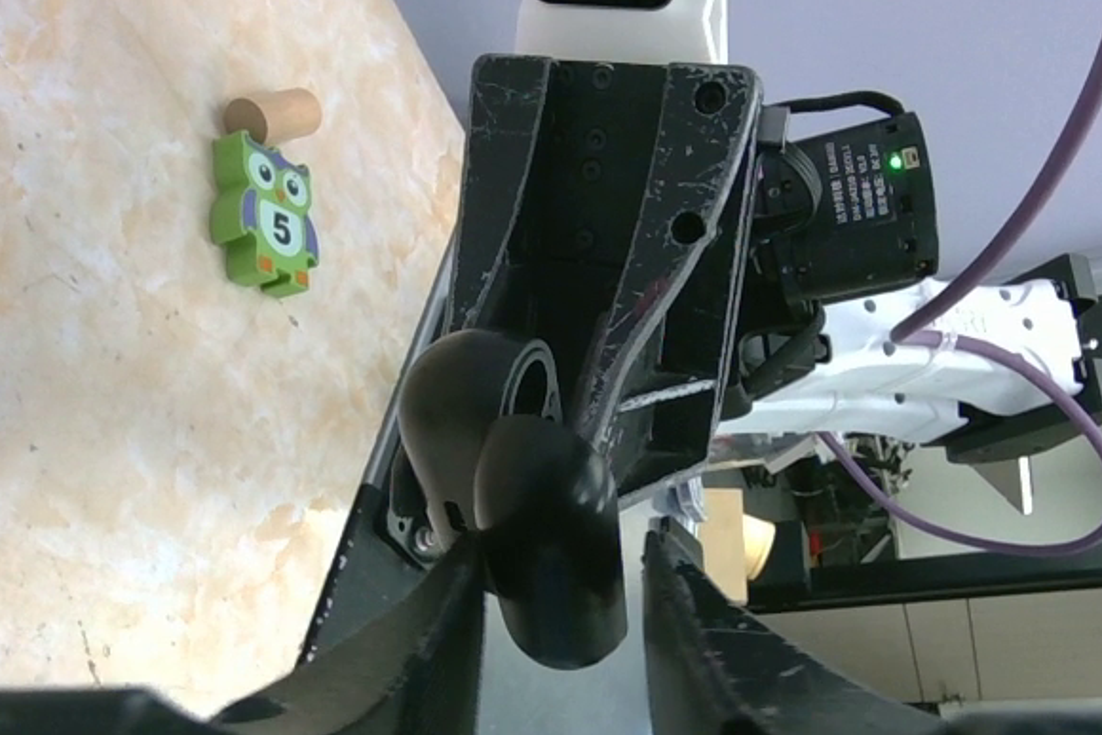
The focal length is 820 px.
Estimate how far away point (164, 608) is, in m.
0.328
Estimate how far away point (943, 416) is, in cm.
48.0
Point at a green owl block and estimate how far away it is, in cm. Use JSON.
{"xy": [265, 232], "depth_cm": 38.8}
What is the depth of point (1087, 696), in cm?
396.3
